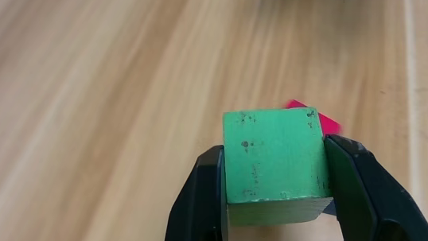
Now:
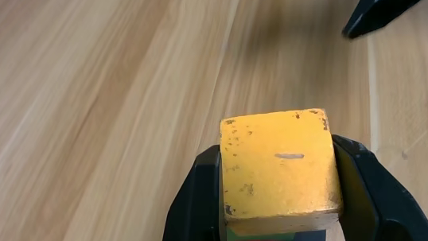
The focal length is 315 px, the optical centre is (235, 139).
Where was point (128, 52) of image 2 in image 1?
[165, 11]
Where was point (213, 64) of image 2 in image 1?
[248, 18]
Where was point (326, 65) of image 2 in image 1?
[361, 15]
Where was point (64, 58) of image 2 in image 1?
[106, 18]
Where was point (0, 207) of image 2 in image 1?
[53, 148]
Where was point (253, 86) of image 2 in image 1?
[287, 37]
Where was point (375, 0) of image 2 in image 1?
out of view
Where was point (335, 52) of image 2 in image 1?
[370, 3]
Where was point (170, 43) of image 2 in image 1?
[205, 1]
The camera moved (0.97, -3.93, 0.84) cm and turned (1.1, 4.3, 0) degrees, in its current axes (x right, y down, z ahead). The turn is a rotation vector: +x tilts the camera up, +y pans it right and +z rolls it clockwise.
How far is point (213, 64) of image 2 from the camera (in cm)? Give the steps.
Same point in image 1: (248, 18)
Lens distortion: small
With the camera's turn undone = (248, 18) rotated by (-1.1, -4.3, 0) degrees = (224, 25)
Parallax in y = 25 - 64 = -39 px
Pixels from centre = 25 - 139 = -114 px
Depth = (focal length · move down - pixels from centre · move ahead) / parallax = (315 · (-3.93) - (-114) · 0.84) / (-39) = (-1237.95 - (-95.76)) / (-39) = -1142.19 / (-39) = 29.3 cm
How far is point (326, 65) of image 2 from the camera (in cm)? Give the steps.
Same point in image 1: (361, 15)
Lens distortion: small
With the camera's turn undone = (361, 15) rotated by (-1.1, -4.3, 0) degrees = (334, 25)
Parallax in y = 25 - 65 = -40 px
Pixels from centre = 25 - 139 = -114 px
Depth = (focal length · move down - pixels from centre · move ahead) / parallax = (315 · (-3.93) - (-114) · 0.84) / (-40) = (-1237.95 - (-95.76)) / (-40) = -1142.19 / (-40) = 28.6 cm
